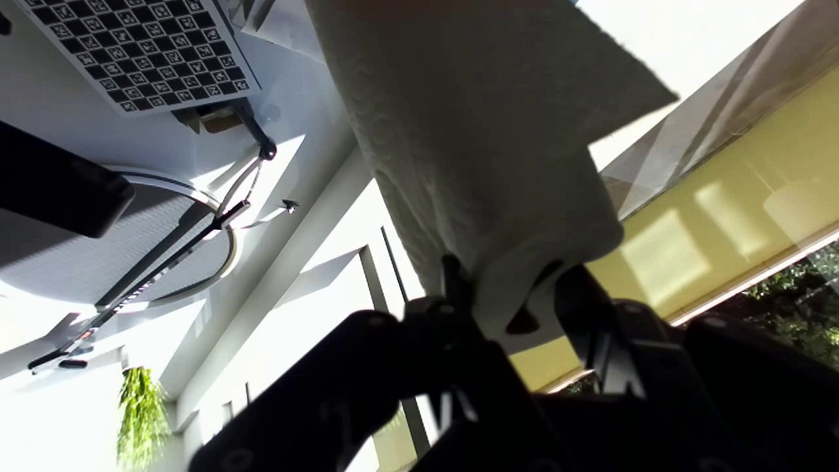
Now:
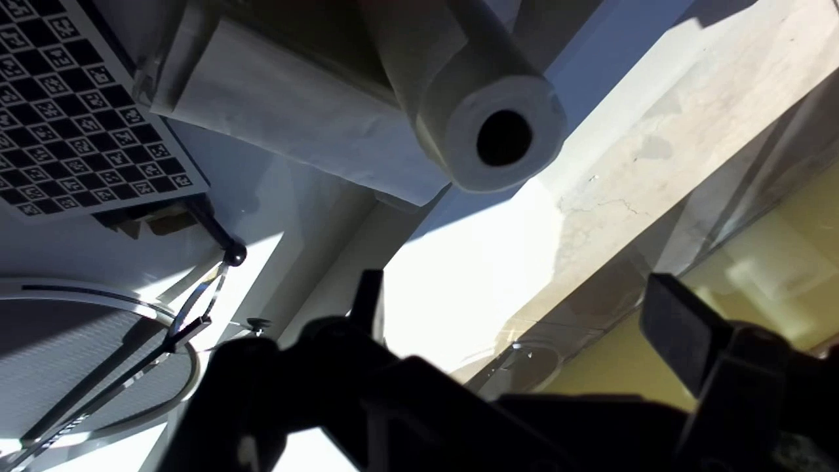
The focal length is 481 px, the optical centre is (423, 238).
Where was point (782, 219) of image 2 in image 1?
[750, 144]
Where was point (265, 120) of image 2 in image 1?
[315, 38]
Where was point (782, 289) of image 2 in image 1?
[743, 209]
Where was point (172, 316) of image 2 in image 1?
[218, 201]
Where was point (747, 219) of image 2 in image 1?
[718, 145]
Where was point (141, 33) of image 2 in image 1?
out of view
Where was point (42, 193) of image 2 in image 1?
[140, 93]
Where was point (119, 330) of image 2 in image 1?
[177, 212]
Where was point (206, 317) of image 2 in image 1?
[246, 201]
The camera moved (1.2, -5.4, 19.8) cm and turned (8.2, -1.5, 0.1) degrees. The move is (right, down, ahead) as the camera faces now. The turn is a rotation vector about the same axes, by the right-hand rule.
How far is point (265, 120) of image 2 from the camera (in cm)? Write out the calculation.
Match in image 1: (315, 38)
Lens distortion: small
Corrected for the turn = (315, 38) rotated by (-8.2, 1.5, -0.1) degrees = (333, 116)
Disparity in x = 333 - 265 = 68 px
Pixels from centre = 333 - 423 = -90 px
Depth = (focal length * move right - pixels from centre * move ahead) / disparity = (481 * 1.2 - (-90) * 19.8) / 68 = (577.2 - (-1782)) / 68 = 2359.2 / 68 = 34.7 cm
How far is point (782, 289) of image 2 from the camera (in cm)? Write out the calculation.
Match in image 1: (743, 209)
Lens distortion: small
Corrected for the turn = (743, 209) rotated by (-8.2, 1.5, -0.1) degrees = (762, 277)
Disparity in x = 762 - 782 = -20 px
Pixels from centre = 762 - 423 = 339 px
Depth = (focal length * move right - pixels from centre * move ahead) / disparity = (481 * 1.2 - 339 * 19.8) / (-20) = (577.2 - 6712.2) / (-20) = -6135 / (-20) = 306.8 cm
